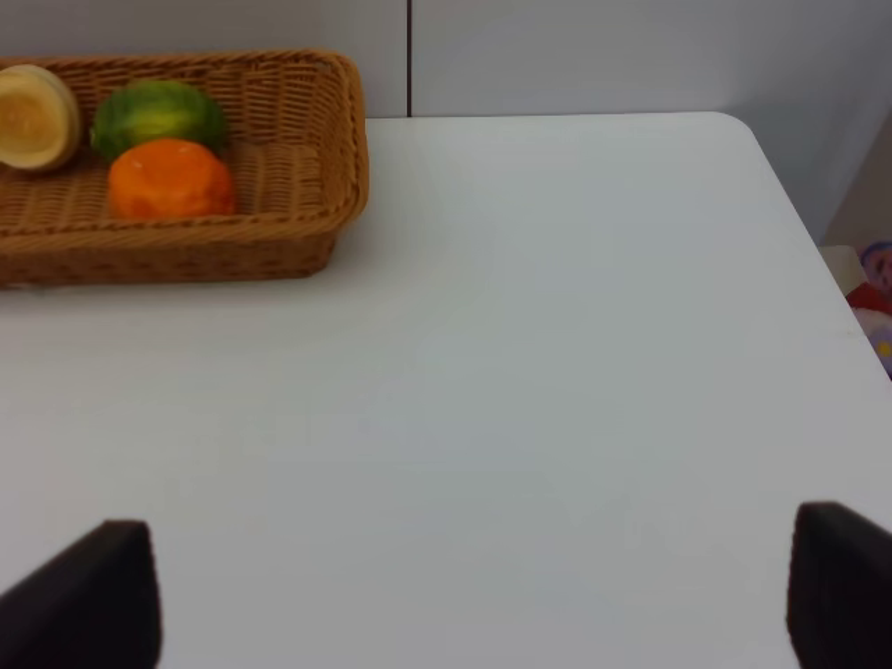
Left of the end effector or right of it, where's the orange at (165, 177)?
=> left
